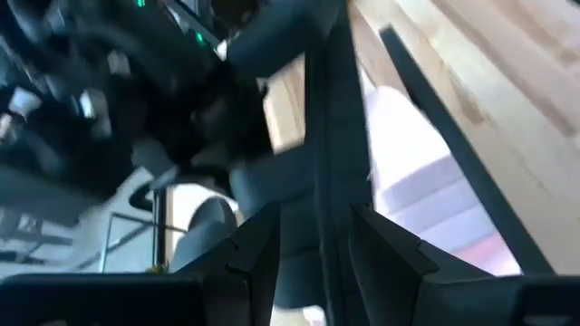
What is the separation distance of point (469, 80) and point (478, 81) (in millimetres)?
10

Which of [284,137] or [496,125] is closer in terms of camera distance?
[496,125]

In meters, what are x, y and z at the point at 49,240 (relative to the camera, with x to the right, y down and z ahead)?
(-2.589, 0.799, 3.098)

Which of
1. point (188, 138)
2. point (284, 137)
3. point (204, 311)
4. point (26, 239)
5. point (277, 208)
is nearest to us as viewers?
point (204, 311)

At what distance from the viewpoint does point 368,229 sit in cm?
8.3

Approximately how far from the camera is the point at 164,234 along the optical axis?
617 mm

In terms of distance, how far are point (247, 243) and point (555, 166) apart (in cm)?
34.6

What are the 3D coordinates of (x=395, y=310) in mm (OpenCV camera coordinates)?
(24, 34, 69)

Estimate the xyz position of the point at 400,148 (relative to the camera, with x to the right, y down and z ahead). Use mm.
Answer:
(112, -17, 304)

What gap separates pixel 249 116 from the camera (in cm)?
15.0

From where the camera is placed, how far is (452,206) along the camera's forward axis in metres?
0.236

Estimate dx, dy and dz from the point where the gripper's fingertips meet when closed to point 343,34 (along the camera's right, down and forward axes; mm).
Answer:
(12, -76, 17)

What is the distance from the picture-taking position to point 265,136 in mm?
161

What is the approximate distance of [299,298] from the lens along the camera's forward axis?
0.120 metres

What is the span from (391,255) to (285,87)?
53.6 centimetres

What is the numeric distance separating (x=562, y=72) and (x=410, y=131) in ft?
0.590

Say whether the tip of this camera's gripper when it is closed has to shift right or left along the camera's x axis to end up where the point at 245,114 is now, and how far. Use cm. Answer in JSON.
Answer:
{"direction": "left", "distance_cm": 3.4}

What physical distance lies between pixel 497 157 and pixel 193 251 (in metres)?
0.381

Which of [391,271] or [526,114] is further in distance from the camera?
[526,114]

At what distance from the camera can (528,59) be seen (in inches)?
13.27

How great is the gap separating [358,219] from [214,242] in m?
0.334

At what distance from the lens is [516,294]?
3.7 centimetres

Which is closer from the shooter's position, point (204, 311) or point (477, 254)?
point (204, 311)

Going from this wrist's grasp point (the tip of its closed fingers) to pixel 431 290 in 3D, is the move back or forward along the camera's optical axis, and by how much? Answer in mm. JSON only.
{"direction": "back", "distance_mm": 55}

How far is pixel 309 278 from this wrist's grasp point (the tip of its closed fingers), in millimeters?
29

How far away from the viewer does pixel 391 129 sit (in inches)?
12.44

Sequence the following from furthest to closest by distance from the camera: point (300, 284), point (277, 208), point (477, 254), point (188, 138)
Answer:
point (477, 254) > point (188, 138) > point (300, 284) > point (277, 208)
